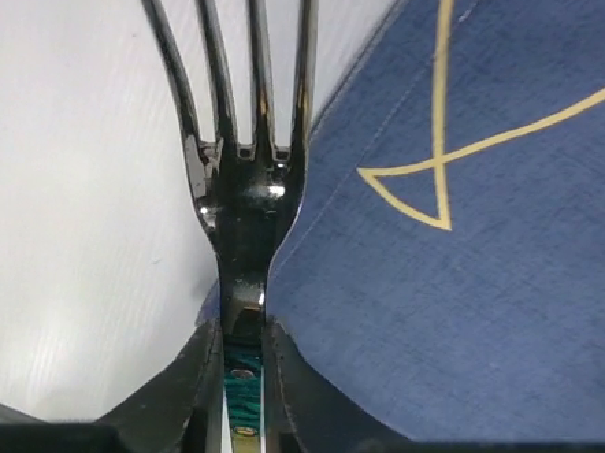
Operator: Counting pixel columns from the left edge, does the cloth near 479,277 come after the middle column?
a: yes
b: no
Robot: a
Operator: If you ran np.flipud on the photo, which side would the cloth near 479,277 appear on, left or right?
a: left
b: right
Robot: b
